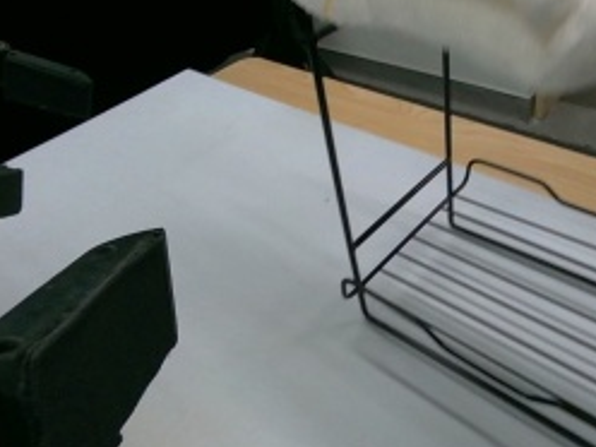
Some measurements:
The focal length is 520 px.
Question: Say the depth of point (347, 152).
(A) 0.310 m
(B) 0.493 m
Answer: (B)

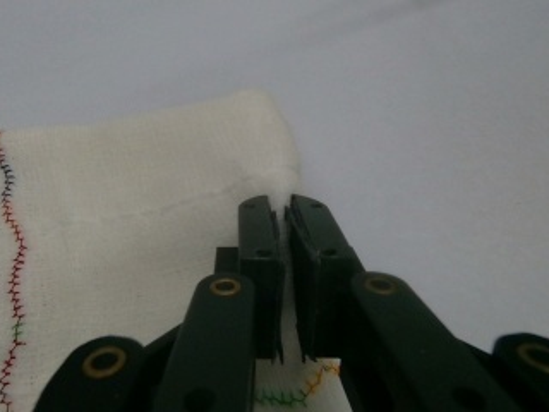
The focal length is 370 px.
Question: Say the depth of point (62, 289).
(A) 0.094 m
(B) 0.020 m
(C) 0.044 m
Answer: (A)

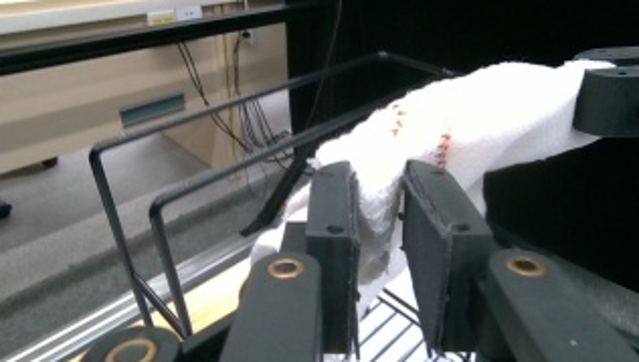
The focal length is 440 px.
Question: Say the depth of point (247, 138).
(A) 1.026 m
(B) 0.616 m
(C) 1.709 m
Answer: (C)

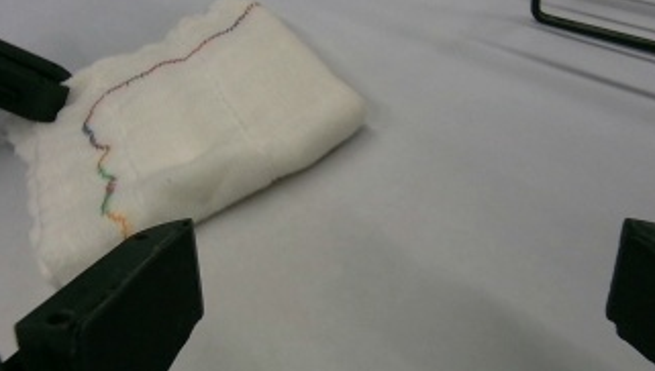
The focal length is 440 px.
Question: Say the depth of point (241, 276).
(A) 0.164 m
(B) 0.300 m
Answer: (A)

